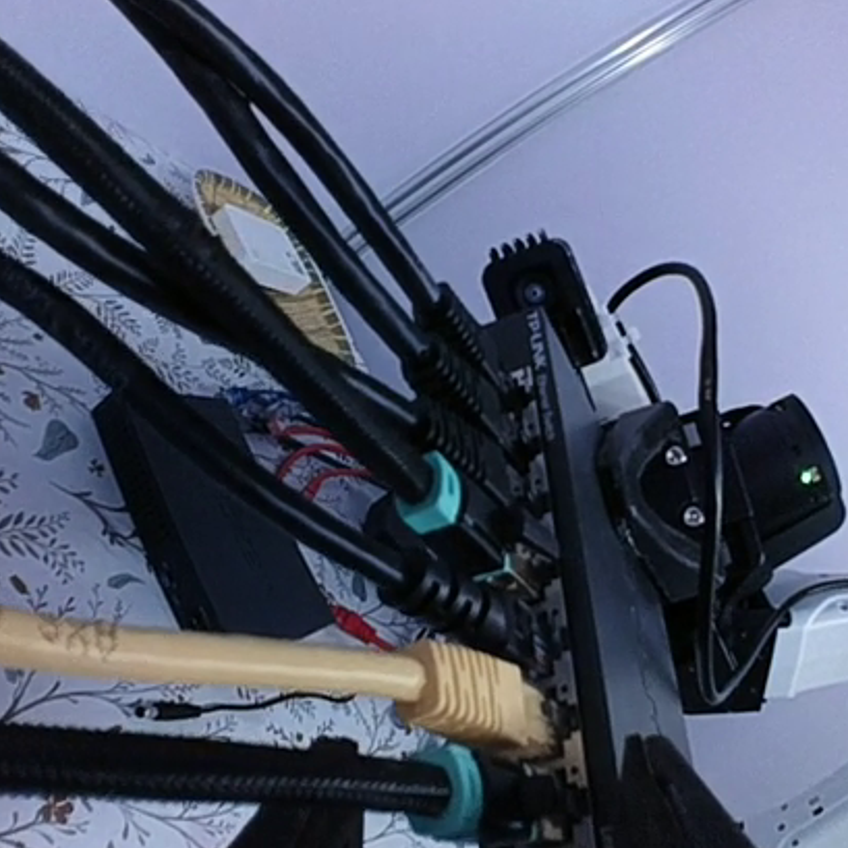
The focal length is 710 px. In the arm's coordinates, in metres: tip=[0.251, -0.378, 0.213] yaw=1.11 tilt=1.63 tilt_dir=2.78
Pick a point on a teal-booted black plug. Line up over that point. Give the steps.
Teal-booted black plug: at (498, 801)
Going straight down, the gripper lands at: (491, 767)
Offset right in the image ~ -0.005 m
Offset up in the image ~ -0.011 m
Image right, in the arm's axes = (cos(yaw), sin(yaw)) = (cos(1.11), sin(1.11)) = (0.445, 0.896)
Image up, in the arm's axes = (-sin(yaw), cos(yaw)) = (-0.896, 0.445)
Move = offset right * image right + offset up * image up = -0.005 * (0.445, 0.896) + (-0.011) * (-0.896, 0.445) = (0.008, -0.009) m
Goal = tip + move = (0.251, -0.378) + (0.008, -0.009) = (0.259, -0.387) m
Length of the move = sqrt(0.008**2 + (-0.009)**2) = 0.012 m
Lined up to begin with (within 0.02 m)? 0.012 < 0.02, so yes
